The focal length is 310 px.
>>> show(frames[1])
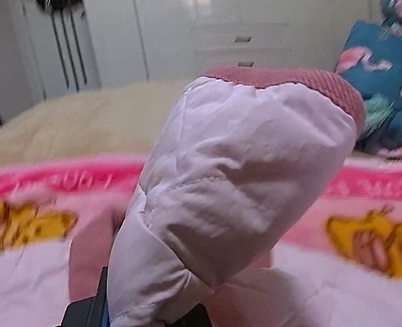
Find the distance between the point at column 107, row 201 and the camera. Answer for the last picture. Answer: I'd say 0.481 meters.
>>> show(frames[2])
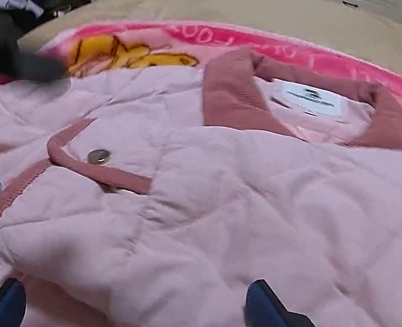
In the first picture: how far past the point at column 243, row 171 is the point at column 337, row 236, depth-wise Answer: 0.304 meters farther.
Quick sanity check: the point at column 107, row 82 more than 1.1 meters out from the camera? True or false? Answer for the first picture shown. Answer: True.
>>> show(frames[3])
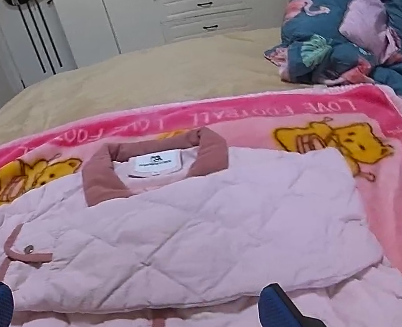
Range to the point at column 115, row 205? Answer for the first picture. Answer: That's 0.468 meters.
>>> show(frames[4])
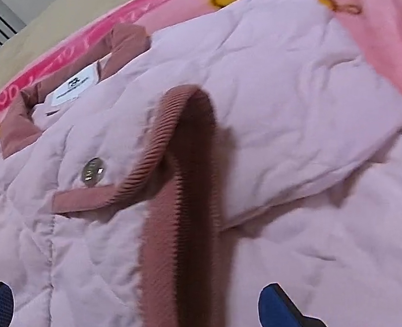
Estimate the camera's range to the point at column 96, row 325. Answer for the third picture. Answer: The camera is 0.256 meters from the point at column 96, row 325.
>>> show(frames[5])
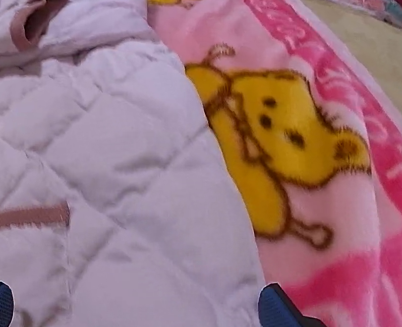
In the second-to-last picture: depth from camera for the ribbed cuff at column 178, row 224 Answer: 0.121 meters from the camera.
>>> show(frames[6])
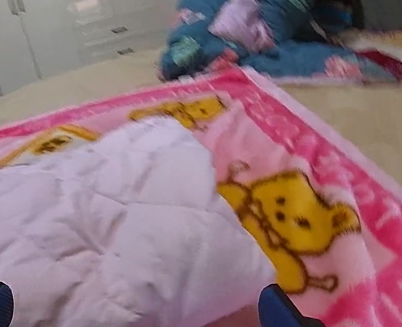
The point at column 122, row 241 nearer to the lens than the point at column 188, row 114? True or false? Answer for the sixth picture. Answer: True.
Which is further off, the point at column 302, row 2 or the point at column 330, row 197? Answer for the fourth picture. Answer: The point at column 302, row 2, by depth.
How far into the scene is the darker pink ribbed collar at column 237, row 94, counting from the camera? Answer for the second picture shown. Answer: Approximately 0.282 meters.
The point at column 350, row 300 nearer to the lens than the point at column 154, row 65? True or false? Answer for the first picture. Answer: True.
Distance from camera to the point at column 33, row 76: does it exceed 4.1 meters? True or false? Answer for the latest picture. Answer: False.
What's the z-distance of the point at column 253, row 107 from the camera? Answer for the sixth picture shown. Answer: Maybe 0.619 meters.
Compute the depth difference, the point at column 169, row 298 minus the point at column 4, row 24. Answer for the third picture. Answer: -2.285 meters.
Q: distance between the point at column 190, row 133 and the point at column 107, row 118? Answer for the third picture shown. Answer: The distance is about 0.286 meters.
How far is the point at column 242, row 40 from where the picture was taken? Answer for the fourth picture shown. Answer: Approximately 0.209 meters.
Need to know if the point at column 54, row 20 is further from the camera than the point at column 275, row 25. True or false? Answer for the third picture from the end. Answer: True.
